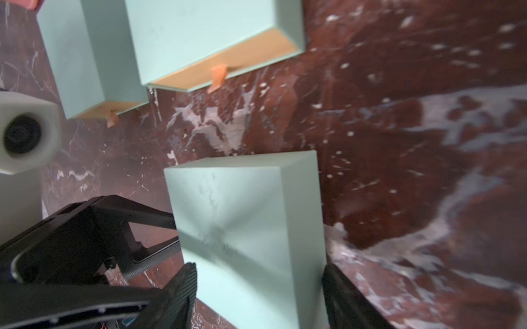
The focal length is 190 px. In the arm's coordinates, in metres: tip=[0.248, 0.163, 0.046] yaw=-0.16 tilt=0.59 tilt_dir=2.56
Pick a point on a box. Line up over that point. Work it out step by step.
Box: pixel (246, 202)
Where the gripper would land: (258, 271)
Error right in the picture ≈ -0.004 m
Error up in the picture ≈ 0.037 m
Picture right, in the arm's axes = (cos(yaw), sin(yaw)) = (cos(-0.16), sin(-0.16)) = (0.987, -0.159)
Picture up, in the arm's axes = (-sin(yaw), cos(yaw)) = (0.159, 0.987)
Move = error right × picture right + error up × picture up = -0.004 × (0.987, -0.159) + 0.037 × (0.159, 0.987) = (0.002, 0.037) m
Goal = tip + move = (0.248, 0.163) + (0.002, 0.037) = (0.250, 0.200) m
Distance to move = √(0.002² + 0.037²) = 0.037 m
Lined up before moving (within 0.02 m)? 0.037 ≥ 0.02, so no
